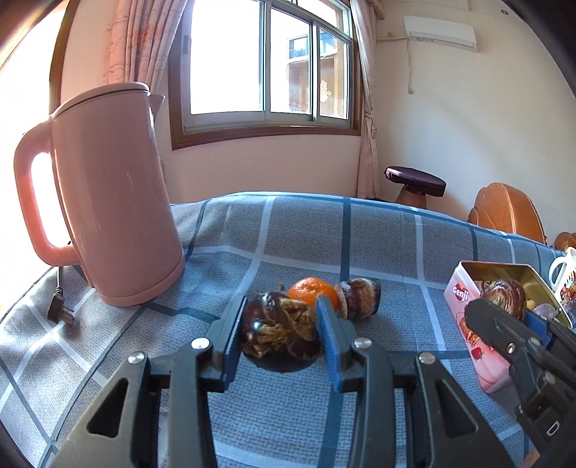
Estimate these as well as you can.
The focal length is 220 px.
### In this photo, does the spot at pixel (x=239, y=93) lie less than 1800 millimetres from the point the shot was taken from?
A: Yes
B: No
A

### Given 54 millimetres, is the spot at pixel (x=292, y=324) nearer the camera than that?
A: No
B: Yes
A

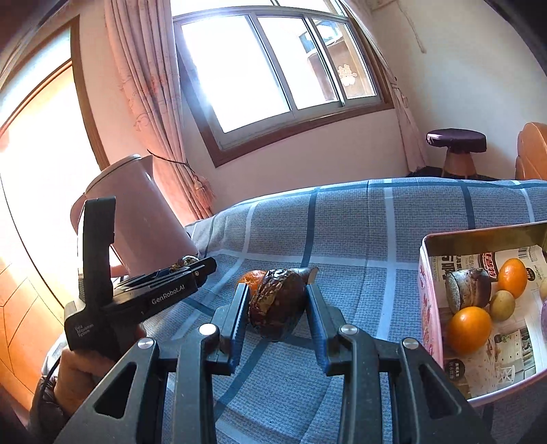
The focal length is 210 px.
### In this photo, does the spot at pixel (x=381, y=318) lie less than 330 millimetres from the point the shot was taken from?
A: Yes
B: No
A

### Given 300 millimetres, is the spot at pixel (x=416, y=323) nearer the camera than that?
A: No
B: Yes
B

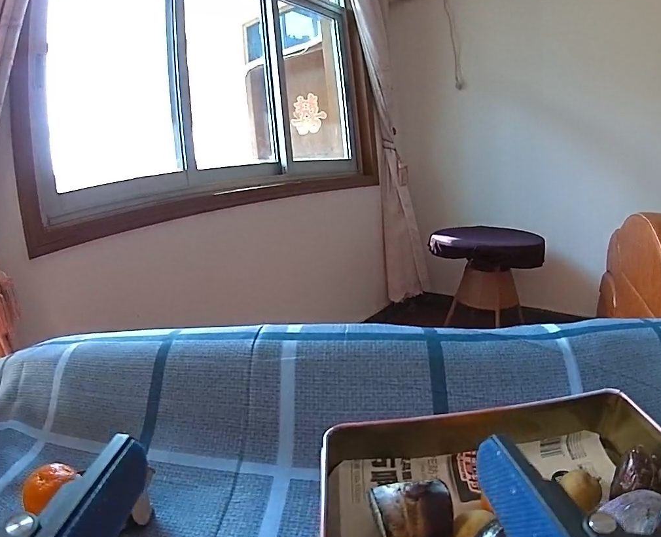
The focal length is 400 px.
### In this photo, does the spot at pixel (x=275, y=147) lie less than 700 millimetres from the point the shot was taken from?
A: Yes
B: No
B

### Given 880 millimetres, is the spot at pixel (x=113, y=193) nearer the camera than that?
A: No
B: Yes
A

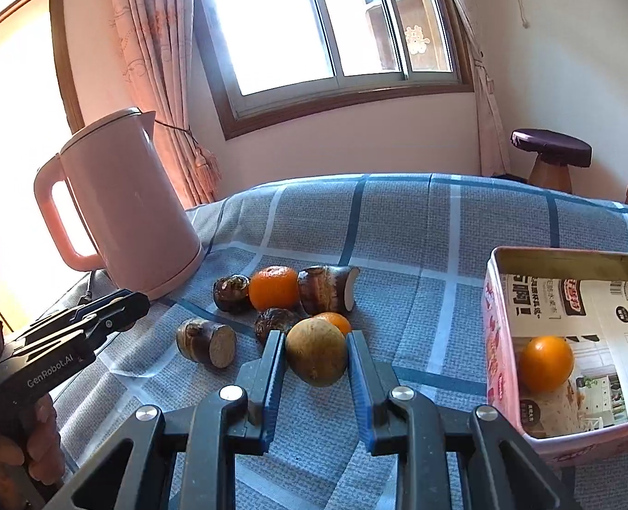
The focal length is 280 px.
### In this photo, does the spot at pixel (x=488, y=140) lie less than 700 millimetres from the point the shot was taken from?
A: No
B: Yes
A

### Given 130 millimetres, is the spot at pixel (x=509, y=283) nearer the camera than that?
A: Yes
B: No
B

